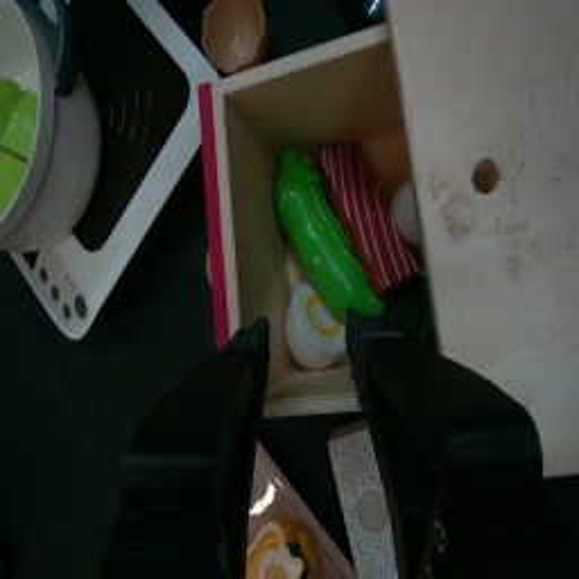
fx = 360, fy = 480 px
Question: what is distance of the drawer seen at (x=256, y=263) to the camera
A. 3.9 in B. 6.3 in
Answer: B. 6.3 in

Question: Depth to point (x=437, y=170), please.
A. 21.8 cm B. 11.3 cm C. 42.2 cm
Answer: B. 11.3 cm

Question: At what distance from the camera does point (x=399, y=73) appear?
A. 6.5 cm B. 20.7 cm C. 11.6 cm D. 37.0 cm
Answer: C. 11.6 cm

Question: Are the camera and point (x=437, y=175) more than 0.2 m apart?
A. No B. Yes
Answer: A. No

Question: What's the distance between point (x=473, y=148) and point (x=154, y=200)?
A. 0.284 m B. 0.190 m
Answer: B. 0.190 m

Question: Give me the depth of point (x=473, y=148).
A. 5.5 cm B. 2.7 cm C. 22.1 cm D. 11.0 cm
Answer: D. 11.0 cm

